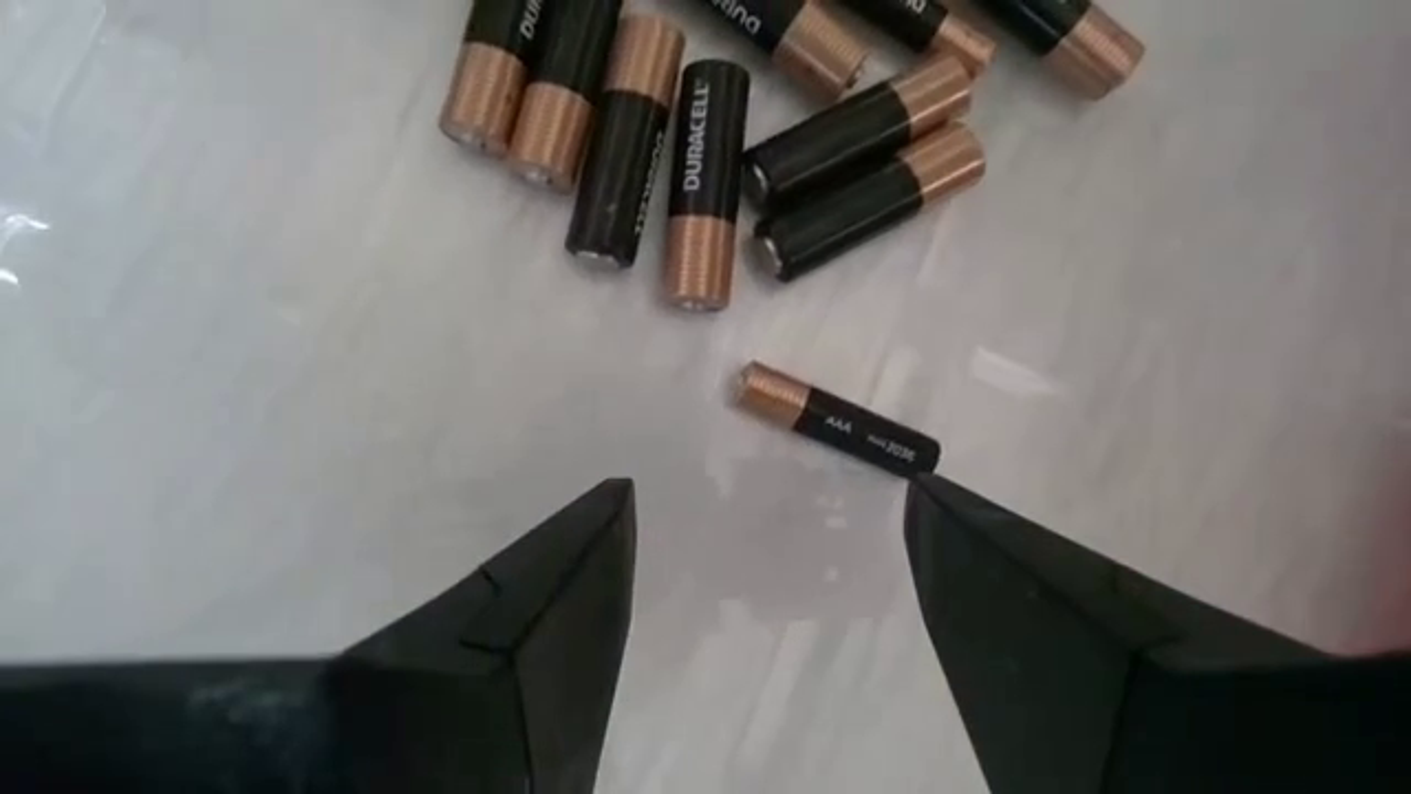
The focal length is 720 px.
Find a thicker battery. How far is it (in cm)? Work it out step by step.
Location: (556, 84)
Endpoints: (532, 80), (596, 97)
Size in pixels = √((596 - 532)² + (97 - 80)²) = 66 px
Real size ≈ 1.2 cm
Distance = focal length × real size / size in pixels = 720 × 1.2 / 66 = 13.1 cm
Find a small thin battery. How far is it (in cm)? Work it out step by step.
Location: (790, 404)
Endpoints: (739, 381), (936, 466)
Size in pixels = √((936 - 739)² + (466 - 381)²) = 215 px
Real size ≈ 4.4 cm
Distance = focal length × real size / size in pixels = 720 × 4.4 / 215 = 14.7 cm
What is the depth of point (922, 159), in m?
0.14
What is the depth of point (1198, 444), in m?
0.16
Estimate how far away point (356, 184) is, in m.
0.14
